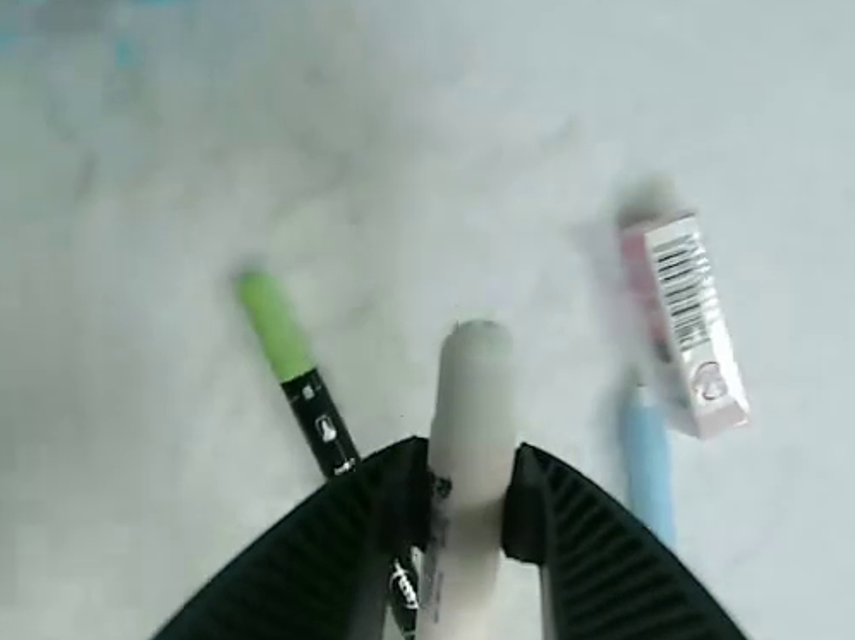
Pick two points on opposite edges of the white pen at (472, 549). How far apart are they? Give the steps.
True size ≈ 1.3 cm
Endpoints: (429, 544), (501, 553)
Size in the image = √((501 − 429)² + (553 − 544)²) = 73 px
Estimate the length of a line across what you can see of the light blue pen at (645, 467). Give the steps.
True size ≈ 1.2 cm
Endpoints: (625, 470), (671, 464)
Size in the image = √((671 − 625)² + (470 − 464)²) = 46 px
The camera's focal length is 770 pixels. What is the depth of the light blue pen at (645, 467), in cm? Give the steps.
Distance from the camera = focal length × true size ÷ size in the image = 770 × 1.2 ÷ 46 = 20.1 cm
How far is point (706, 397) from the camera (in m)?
0.20
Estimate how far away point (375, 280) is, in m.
0.19
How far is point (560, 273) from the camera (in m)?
0.20
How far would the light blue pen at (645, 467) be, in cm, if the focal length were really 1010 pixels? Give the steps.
Distance from the camera = focal length × true size ÷ size in the image = 1010 × 1.2 ÷ 46 = 26.3 cm
